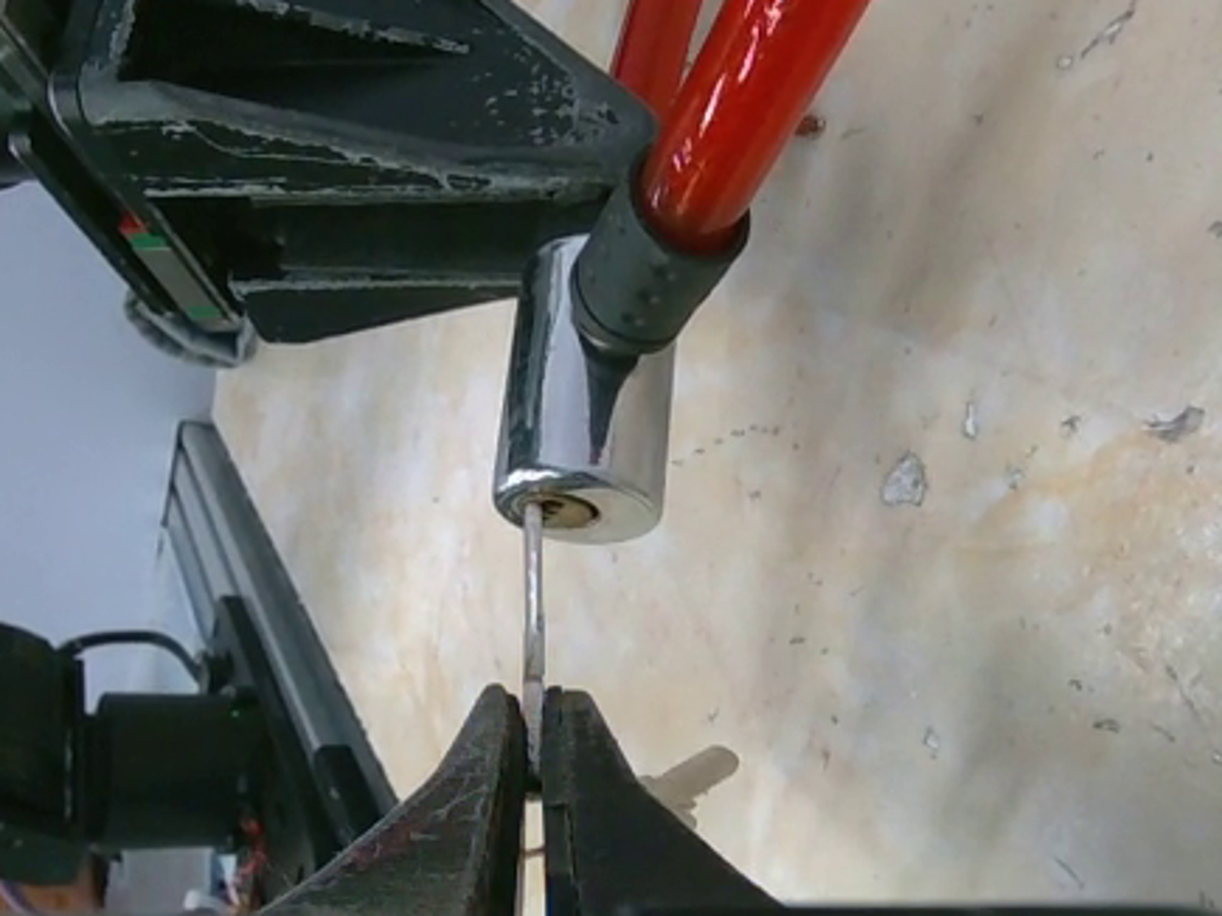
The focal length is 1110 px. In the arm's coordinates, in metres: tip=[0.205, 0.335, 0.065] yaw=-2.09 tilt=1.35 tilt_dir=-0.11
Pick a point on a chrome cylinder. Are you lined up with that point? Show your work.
Chrome cylinder: pixel (585, 414)
Where the gripper would land if lowered vertically: (847, 723)
Error right in the image ~ 0.008 m, after correcting for the viewing angle (in raw pixels, the point is left of the landing spot)
Error up in the image ~ 0.039 m
Image right, in the arm's axes = (cos(yaw), sin(yaw)) = (cos(-2.09), sin(-2.09)) = (-0.496, -0.868)
Image up, in the arm's axes = (-sin(yaw), cos(yaw)) = (0.868, -0.496)
Move = error right * image right + error up * image up = 0.008 * (-0.496, -0.868) + 0.039 * (0.868, -0.496) = (0.030, -0.026) m
Target = tip + move = (0.205, 0.335) + (0.030, -0.026) = (0.235, 0.309) m
Length of the move = sqrt(0.030**2 + (-0.026)**2) = 0.040 m
Lined up (within 0.02 m)? 0.040 >= 0.02, so no
